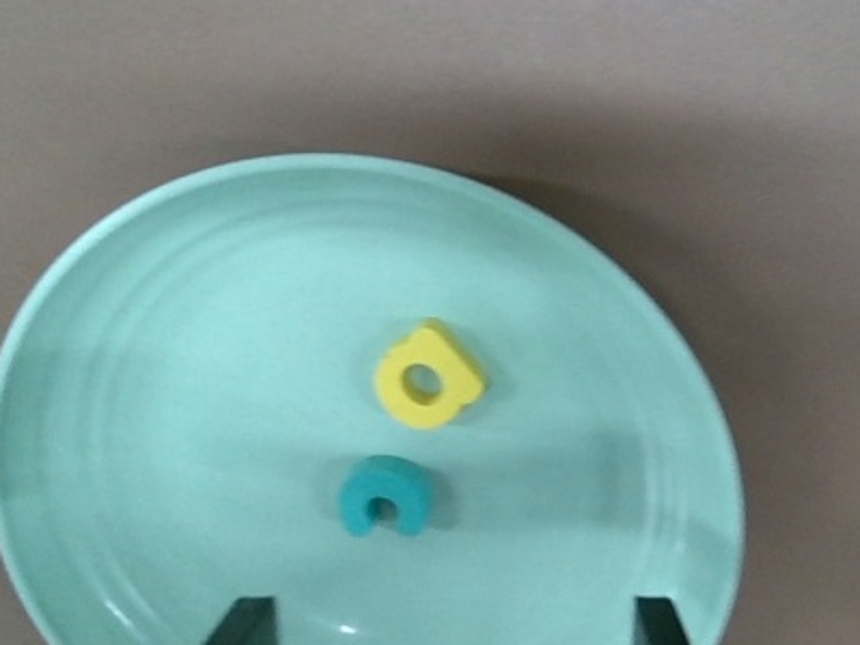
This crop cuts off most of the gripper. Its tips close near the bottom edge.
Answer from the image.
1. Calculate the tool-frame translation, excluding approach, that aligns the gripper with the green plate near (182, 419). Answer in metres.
left by 0.079 m and up by 0.028 m
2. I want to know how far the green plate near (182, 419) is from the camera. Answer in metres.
0.230 m
